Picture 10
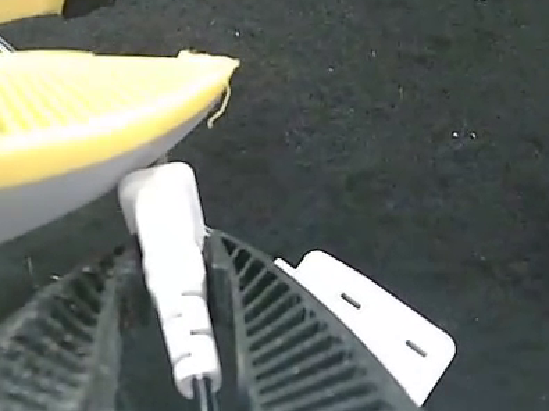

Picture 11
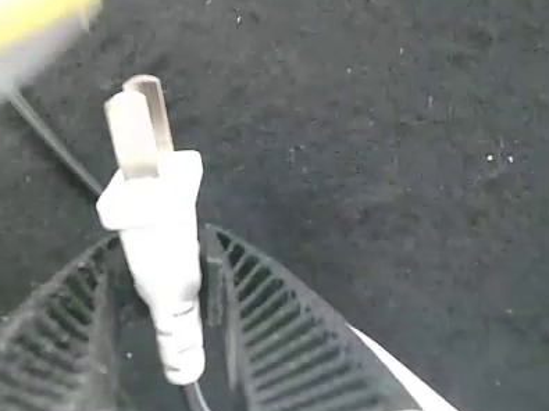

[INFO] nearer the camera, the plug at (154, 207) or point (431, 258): plug at (154, 207)
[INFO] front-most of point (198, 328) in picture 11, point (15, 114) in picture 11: point (198, 328) in picture 11
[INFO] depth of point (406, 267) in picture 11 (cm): 19
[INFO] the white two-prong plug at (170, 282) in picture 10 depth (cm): 11
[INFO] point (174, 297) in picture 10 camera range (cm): 11
